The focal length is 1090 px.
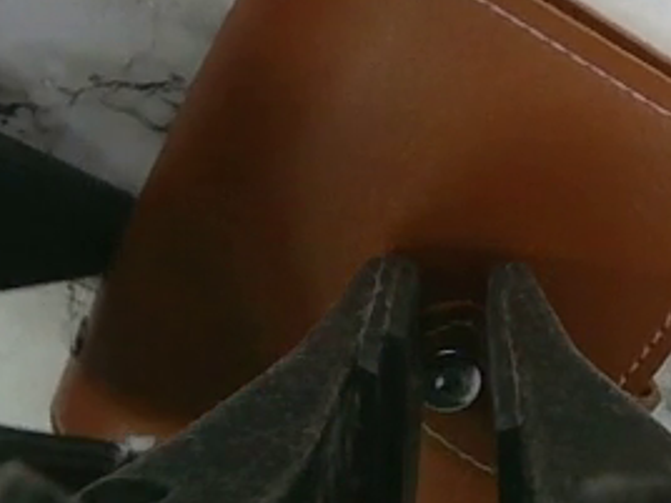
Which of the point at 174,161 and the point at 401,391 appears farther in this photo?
the point at 174,161

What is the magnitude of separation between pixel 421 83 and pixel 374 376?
49 millimetres

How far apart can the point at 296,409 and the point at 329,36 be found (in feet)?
0.200

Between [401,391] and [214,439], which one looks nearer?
[214,439]

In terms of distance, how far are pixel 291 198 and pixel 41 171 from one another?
0.123 ft

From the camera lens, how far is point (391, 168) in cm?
14.6

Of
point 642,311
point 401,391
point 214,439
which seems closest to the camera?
point 214,439

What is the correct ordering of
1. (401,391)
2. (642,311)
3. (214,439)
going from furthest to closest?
1. (642,311)
2. (401,391)
3. (214,439)

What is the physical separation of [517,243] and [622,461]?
2.67 inches

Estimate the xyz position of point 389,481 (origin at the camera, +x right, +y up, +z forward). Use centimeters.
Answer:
(0.6, -2.2, 10.9)

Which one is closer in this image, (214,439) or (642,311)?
(214,439)

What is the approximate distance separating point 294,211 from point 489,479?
49 mm

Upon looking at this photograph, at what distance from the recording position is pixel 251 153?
15.2 cm

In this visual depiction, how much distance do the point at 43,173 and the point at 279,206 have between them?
3.5cm

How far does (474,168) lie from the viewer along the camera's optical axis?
0.142 meters

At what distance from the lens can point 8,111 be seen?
18.5cm

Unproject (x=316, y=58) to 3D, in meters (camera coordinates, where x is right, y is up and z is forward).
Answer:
(-0.002, 0.025, 0.142)

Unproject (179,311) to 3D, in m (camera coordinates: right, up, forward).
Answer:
(-0.023, -0.009, 0.168)

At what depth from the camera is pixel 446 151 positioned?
0.466 feet

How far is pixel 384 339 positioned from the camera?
0.372ft

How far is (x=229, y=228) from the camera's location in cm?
15.8

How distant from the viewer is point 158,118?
177 mm

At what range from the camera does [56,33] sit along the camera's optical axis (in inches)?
6.94
